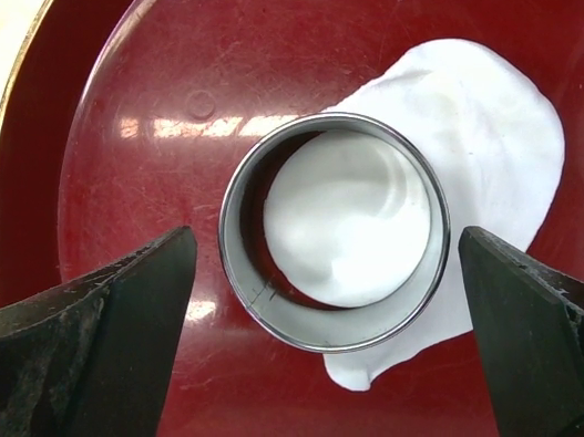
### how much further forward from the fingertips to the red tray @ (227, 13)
0.080 m

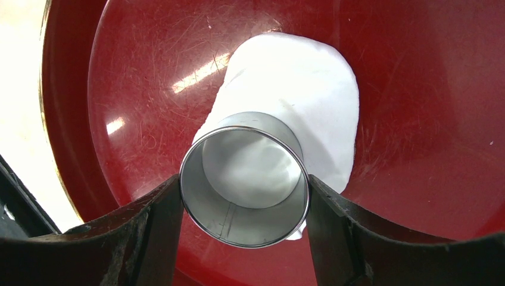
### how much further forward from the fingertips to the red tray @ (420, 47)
0.056 m

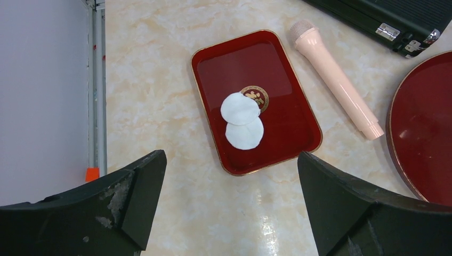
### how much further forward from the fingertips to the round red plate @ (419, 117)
0.174 m

